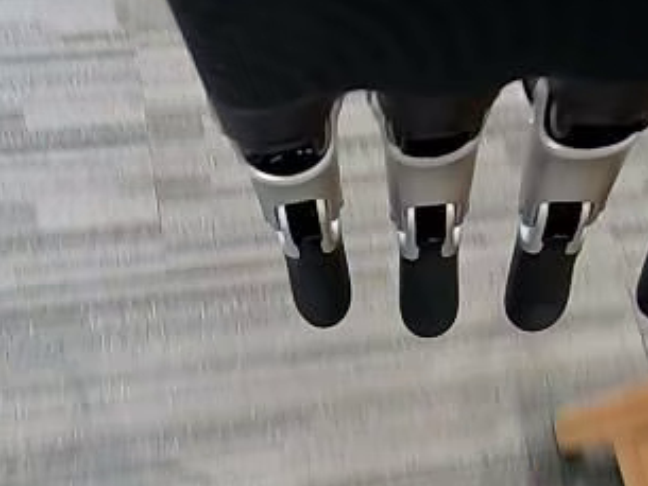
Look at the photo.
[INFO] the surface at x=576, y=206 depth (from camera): 0.143m
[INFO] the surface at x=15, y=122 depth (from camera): 0.719m
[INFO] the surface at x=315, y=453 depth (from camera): 0.636m
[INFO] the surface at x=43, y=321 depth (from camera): 0.638m
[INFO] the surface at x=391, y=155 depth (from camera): 0.135m
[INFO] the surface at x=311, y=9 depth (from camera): 0.066m
